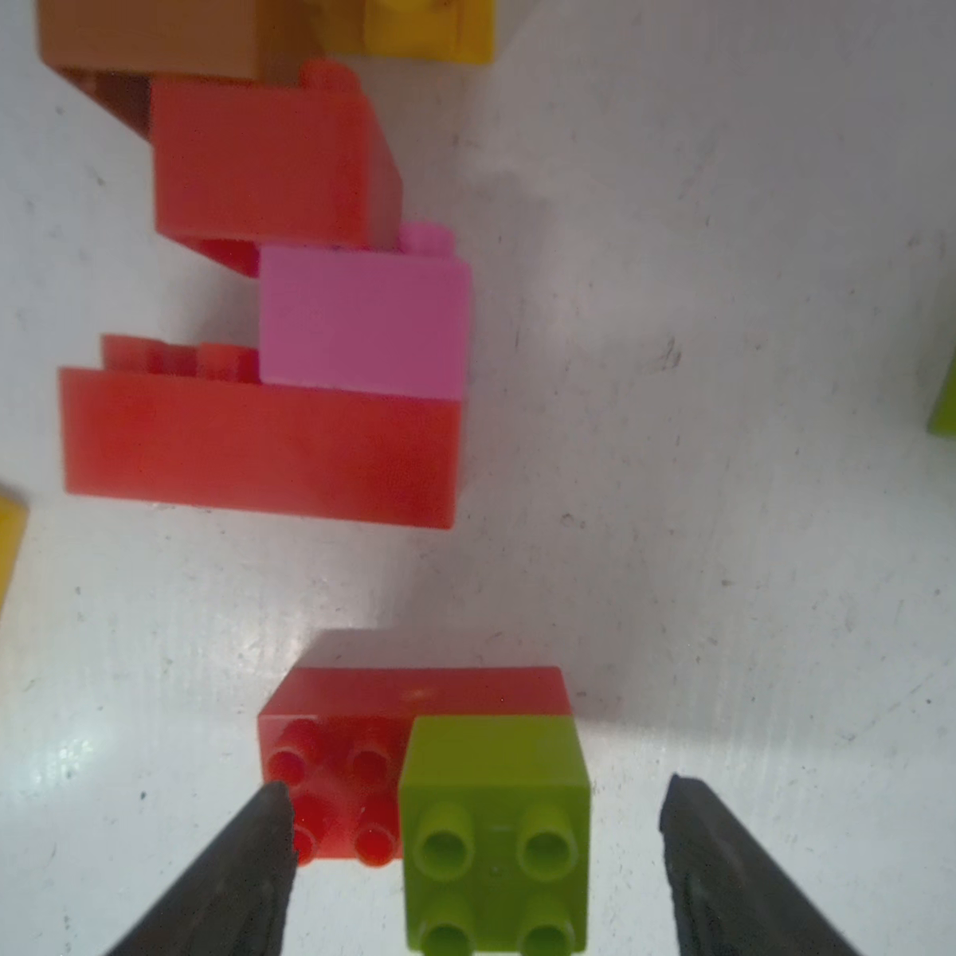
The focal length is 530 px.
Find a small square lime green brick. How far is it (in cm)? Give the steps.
Position in the image: (494, 794)
Edge pixels: (402, 836), (588, 836)
Size in the image = 588 − 402 = 186 px
Real size ≈ 3.0 cm
Distance = focal length × real size / size in the image = 530 × 3.0 / 186 = 8.5 cm
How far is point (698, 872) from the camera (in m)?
0.080
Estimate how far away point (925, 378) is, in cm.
11.0
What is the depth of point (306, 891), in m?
0.133
